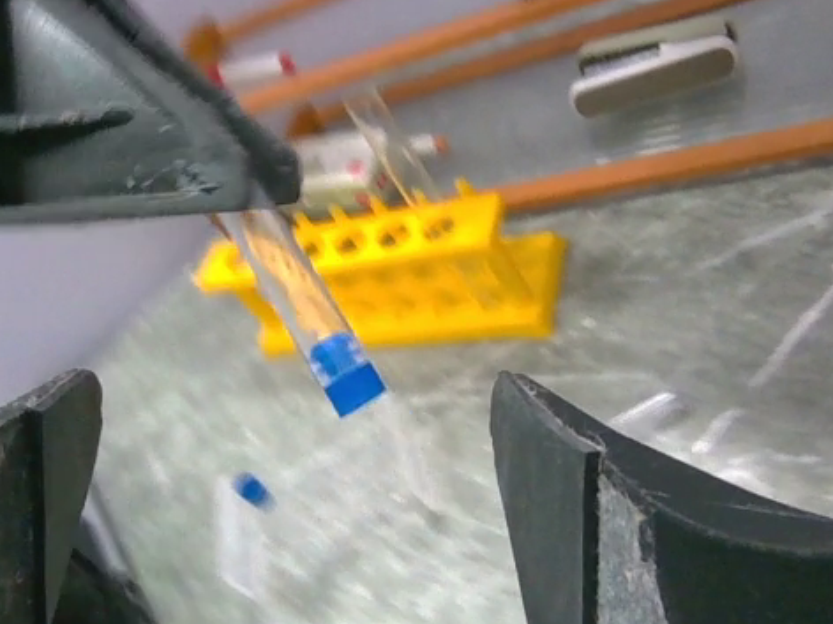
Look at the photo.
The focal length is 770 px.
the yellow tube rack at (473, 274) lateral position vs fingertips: 9.6 cm to the right.
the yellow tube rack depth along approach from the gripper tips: 23.0 cm.
